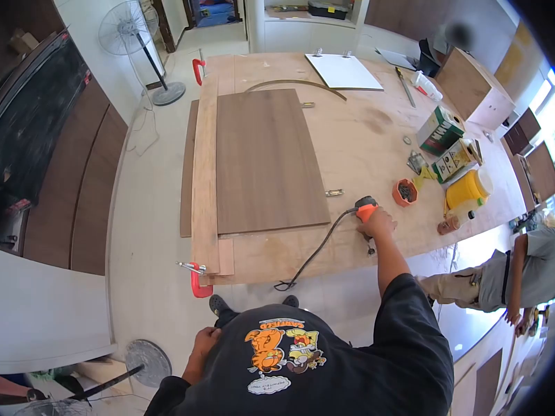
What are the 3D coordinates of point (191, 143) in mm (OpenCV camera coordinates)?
(-317, -245, 725)

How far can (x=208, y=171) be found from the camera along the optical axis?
0.680 meters

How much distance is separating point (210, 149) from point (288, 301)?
3.367 feet

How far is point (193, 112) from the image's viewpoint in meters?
0.789

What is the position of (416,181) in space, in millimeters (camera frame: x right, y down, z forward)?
(591, -111, 764)

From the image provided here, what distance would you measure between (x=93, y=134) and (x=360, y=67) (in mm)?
1925

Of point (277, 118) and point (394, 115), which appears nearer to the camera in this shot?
point (277, 118)

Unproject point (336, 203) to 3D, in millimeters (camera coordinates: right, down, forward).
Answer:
(200, -16, 707)

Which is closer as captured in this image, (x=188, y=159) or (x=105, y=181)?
(x=188, y=159)

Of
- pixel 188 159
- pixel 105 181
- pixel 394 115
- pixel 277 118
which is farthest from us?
pixel 105 181

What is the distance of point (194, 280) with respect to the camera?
1.579ft

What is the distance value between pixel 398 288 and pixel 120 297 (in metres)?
1.762

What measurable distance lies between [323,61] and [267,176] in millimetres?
885

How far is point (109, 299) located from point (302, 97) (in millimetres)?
1936

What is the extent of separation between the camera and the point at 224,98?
32.27 inches

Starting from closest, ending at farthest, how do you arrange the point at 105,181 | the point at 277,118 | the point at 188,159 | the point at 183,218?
the point at 183,218 < the point at 188,159 < the point at 277,118 < the point at 105,181

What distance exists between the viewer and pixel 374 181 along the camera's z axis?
0.768 m

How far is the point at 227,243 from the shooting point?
24.95 inches

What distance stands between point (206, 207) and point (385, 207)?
62.8 centimetres

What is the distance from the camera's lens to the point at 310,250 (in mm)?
658

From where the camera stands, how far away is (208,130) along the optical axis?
0.742 meters

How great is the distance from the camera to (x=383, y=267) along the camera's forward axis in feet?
1.459

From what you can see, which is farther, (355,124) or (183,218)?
(355,124)
